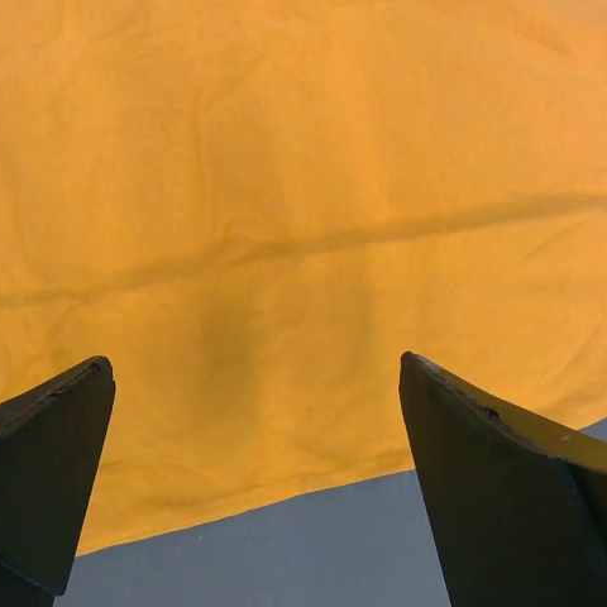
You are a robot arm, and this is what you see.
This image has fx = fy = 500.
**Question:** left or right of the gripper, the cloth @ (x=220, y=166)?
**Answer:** Left.

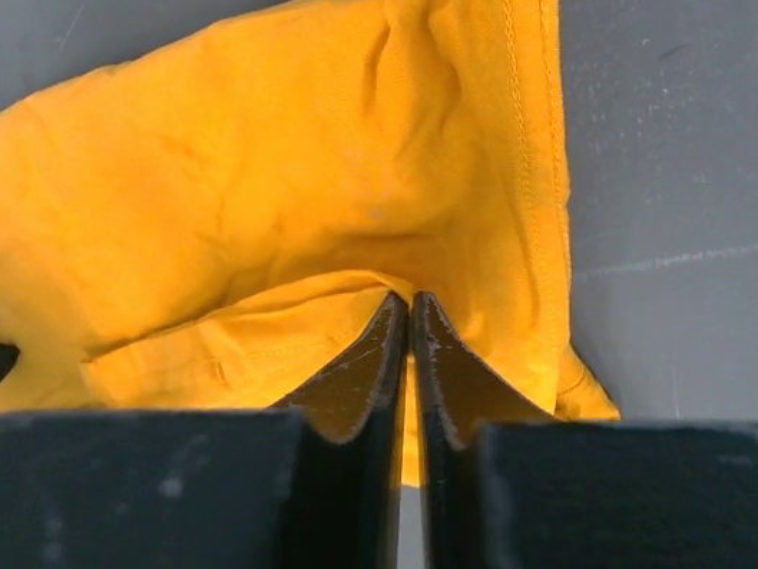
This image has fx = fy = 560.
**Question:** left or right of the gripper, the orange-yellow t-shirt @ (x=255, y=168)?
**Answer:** Left.

